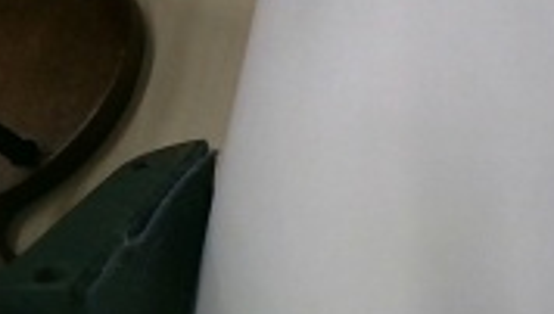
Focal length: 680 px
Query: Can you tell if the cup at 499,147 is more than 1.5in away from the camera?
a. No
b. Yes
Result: b
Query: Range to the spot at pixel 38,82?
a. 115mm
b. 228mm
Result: b
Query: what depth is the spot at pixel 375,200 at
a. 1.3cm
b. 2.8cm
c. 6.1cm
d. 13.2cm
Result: c
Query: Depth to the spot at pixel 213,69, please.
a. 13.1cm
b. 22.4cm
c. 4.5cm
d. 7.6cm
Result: b
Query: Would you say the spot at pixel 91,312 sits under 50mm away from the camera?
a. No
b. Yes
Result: a
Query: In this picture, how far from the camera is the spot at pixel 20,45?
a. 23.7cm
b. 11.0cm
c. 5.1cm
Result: a
